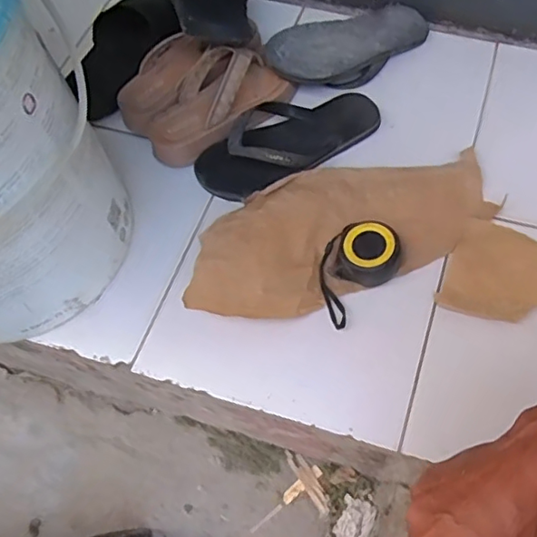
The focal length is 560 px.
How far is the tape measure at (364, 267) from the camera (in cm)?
63.6
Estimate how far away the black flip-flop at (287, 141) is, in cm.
71.9
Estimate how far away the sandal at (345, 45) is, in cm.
78.3
